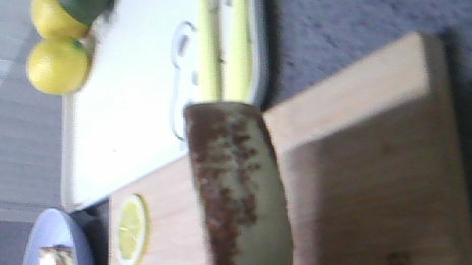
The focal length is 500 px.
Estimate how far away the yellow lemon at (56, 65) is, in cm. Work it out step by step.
Real size: about 6.9 cm
Opposite edges: (26, 65), (89, 65)
Size in pixels = 89 - 26 = 63 px
Depth = focal length * real size / size in pixels = 500 * 6.9 / 63 = 54.8 cm
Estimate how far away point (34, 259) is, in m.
0.610
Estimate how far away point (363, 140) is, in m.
0.218
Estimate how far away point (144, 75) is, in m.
0.455
